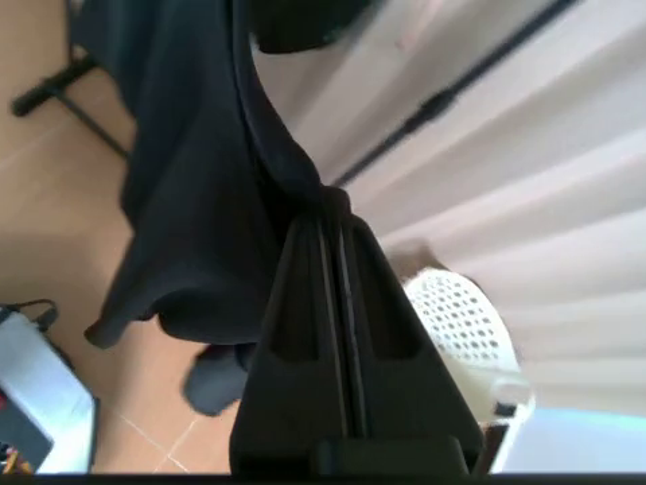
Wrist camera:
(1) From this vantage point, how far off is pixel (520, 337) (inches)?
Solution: 51.4
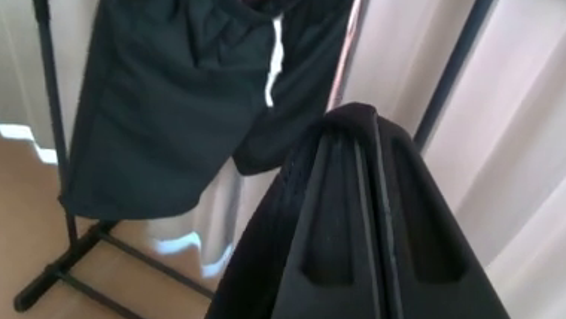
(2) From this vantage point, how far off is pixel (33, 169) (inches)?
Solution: 66.4
